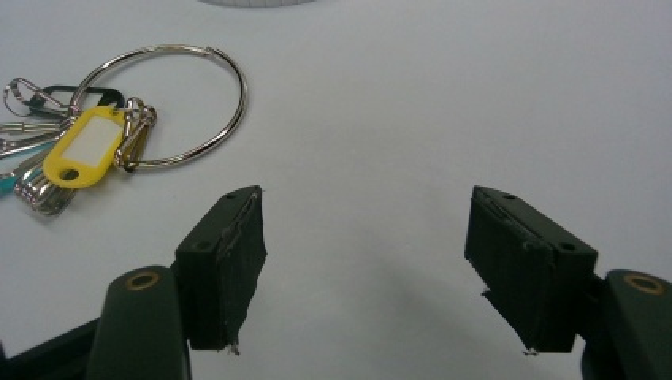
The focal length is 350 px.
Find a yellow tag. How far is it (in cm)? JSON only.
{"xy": [78, 162], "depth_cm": 14.5}
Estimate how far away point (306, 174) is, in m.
0.158
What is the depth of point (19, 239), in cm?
14.3
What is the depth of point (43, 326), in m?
0.125
